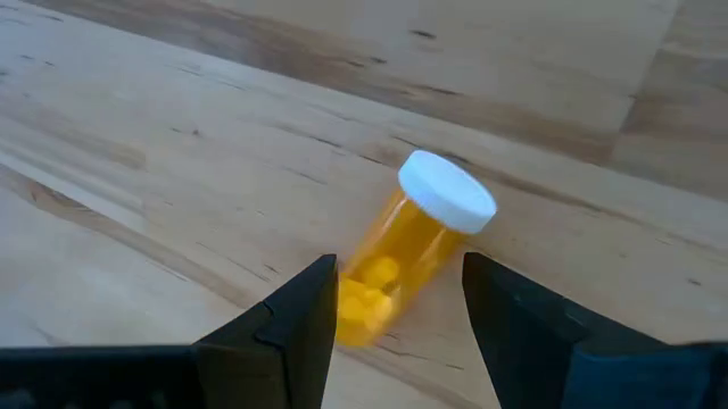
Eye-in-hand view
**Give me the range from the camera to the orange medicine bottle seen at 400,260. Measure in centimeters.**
11.1cm

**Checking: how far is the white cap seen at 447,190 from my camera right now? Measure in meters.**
0.090m

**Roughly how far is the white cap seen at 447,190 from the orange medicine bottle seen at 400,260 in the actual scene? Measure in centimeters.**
3.1cm

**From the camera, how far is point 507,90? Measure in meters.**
0.101m

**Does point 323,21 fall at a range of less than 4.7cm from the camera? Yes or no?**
no

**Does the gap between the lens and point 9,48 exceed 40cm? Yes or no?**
no

